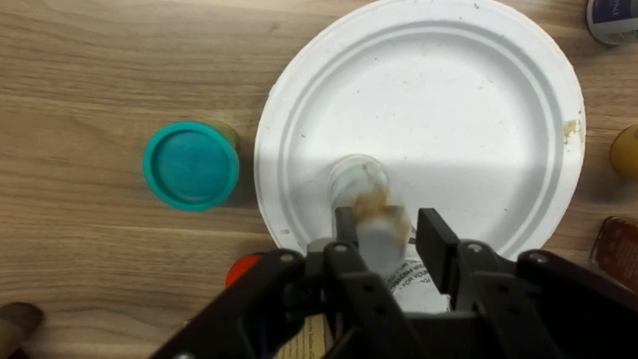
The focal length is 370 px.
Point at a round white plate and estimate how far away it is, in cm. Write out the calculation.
Position in the image: (430, 86)
Endpoints: (260, 121), (584, 131)
Size in the image = √((584 - 260)² + (131 - 121)²) = 324 px
Actual size ≈ 20.9 cm
Distance = focal length · actual size / size in the image = 370 · 20.9 / 324 = 23.9 cm
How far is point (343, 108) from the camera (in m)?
0.246
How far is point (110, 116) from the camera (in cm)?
24.3
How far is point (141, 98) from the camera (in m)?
0.241
